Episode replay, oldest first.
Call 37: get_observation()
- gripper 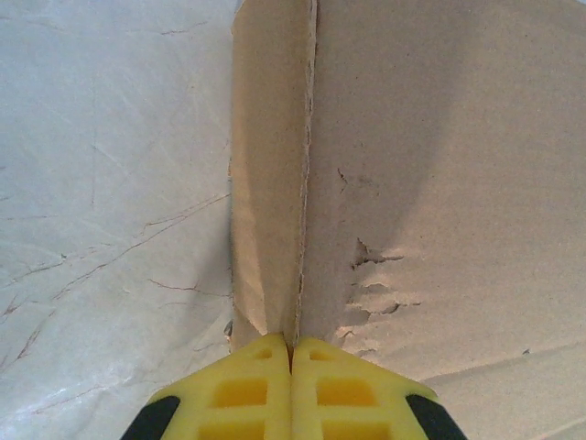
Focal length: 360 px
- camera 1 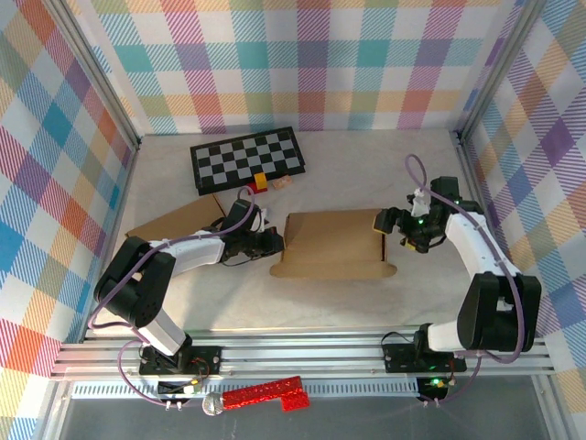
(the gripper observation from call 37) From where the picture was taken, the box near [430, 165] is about 139 millimetres away.
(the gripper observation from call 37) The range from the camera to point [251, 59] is 110 millimetres.
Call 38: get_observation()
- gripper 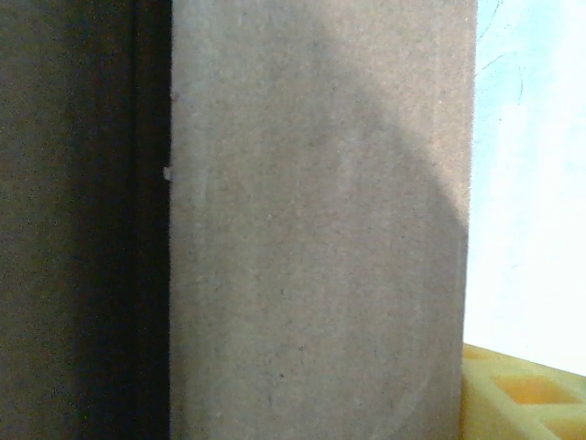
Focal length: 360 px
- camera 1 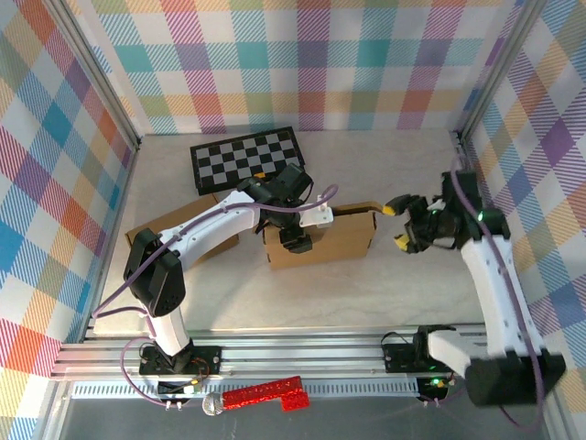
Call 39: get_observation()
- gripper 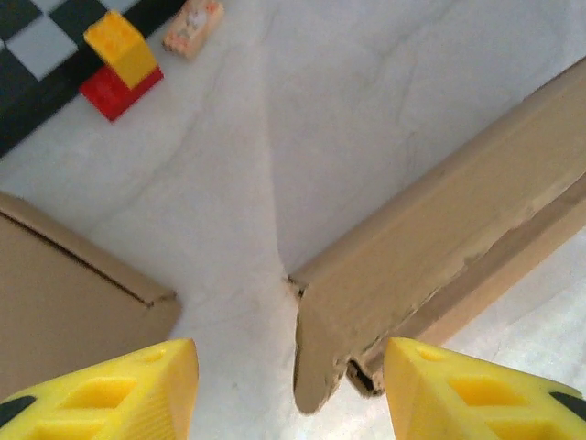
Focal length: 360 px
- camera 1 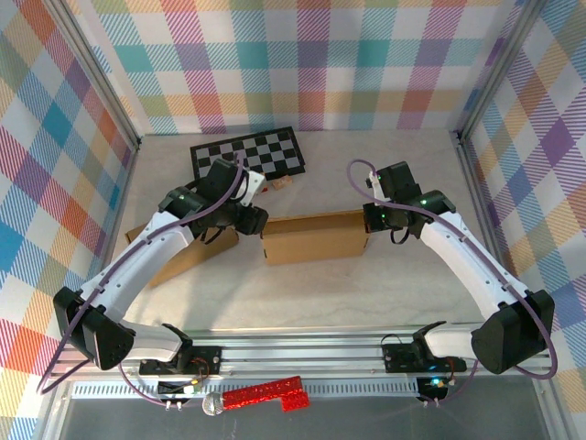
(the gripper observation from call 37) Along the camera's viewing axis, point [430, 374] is 169 millimetres out.
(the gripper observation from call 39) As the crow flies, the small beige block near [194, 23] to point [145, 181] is 149 millimetres.
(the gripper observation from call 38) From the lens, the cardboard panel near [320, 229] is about 52 millimetres away.
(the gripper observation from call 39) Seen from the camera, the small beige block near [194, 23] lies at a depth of 321 millimetres.
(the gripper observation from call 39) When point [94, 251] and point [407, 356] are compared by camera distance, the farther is point [94, 251].
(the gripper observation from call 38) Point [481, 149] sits 216 millimetres from the camera.
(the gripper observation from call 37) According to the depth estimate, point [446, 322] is 165 millimetres from the camera.
